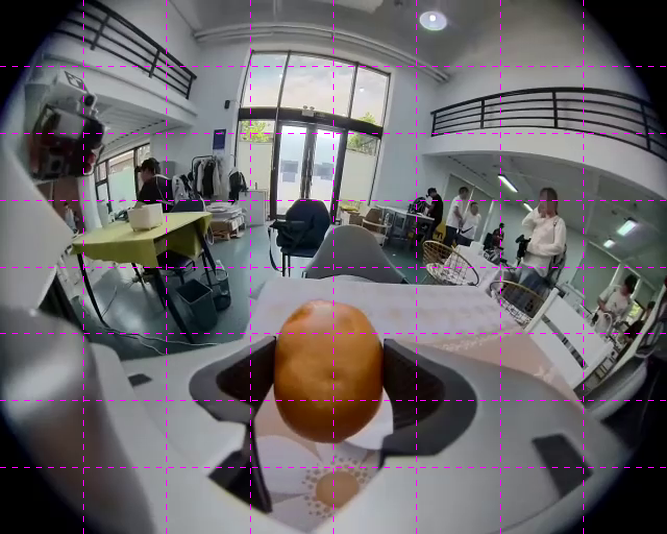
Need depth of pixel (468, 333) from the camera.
about 0.26 m

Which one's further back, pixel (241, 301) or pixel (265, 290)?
pixel (241, 301)

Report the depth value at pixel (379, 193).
about 3.76 m

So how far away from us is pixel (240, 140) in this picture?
about 2.79 m

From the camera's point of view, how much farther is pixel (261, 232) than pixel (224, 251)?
about 0.93 m

